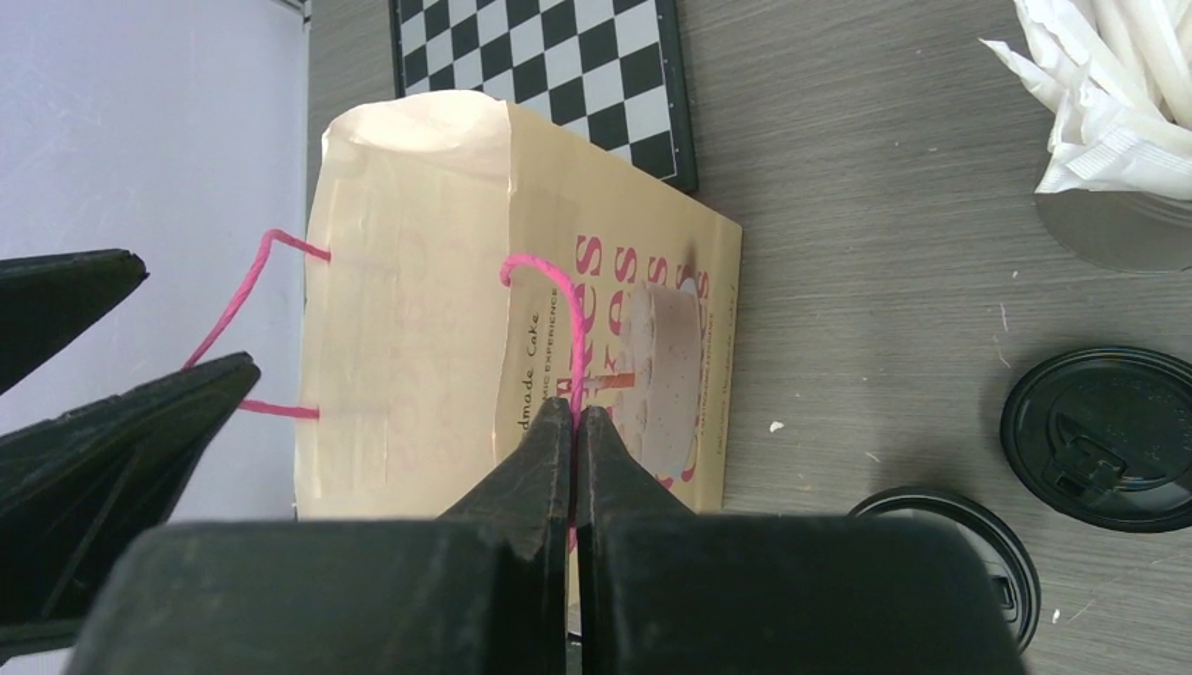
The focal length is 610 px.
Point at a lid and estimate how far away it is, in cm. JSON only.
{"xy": [1094, 415], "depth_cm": 31.1}
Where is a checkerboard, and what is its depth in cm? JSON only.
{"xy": [572, 56], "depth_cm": 50.8}
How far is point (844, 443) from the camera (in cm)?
40.3
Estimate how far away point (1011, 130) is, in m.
0.354
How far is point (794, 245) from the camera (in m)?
0.423
